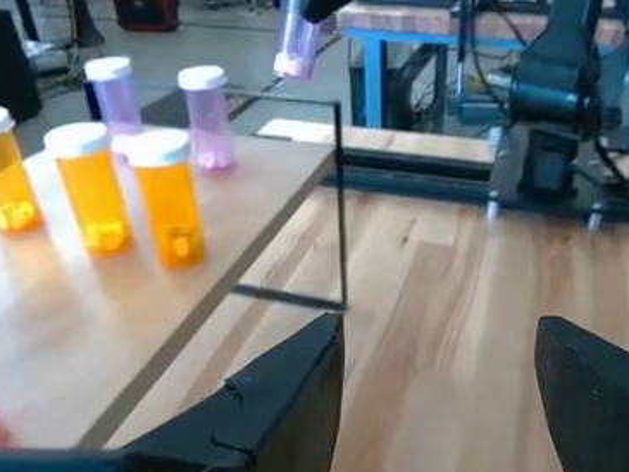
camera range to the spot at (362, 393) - 0.397 m
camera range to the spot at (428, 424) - 0.366 m
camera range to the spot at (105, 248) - 0.301 m
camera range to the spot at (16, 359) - 0.239 m
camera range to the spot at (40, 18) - 4.312 m
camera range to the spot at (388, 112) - 1.787 m
